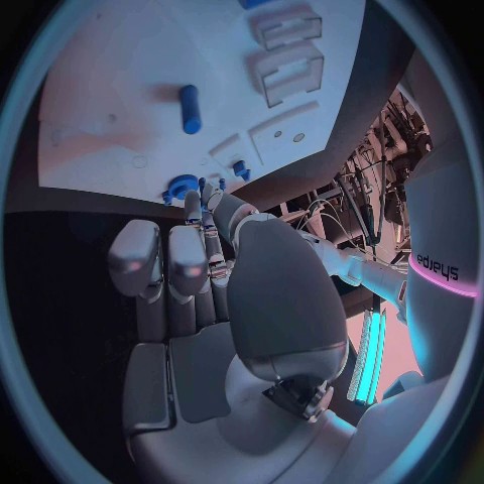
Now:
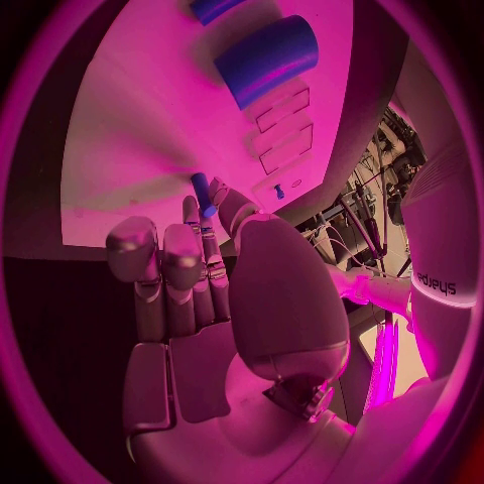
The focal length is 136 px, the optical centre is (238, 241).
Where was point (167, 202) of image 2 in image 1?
[154, 126]
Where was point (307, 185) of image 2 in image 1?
[309, 145]
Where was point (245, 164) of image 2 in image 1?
[246, 94]
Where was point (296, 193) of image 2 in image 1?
[297, 152]
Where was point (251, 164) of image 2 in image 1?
[252, 96]
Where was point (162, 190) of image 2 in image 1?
[149, 108]
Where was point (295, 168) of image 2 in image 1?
[300, 117]
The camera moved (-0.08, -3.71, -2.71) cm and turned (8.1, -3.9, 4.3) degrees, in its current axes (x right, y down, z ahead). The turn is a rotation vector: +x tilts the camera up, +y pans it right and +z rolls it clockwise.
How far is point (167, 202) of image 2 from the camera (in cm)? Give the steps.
Same point in image 1: (154, 126)
Lens distortion: too large to triangulate
Depth by eye ≈ 16.1 cm
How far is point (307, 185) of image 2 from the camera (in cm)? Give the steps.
Same point in image 1: (309, 145)
Lens distortion: too large to triangulate
Depth by eye ≈ 28.1 cm
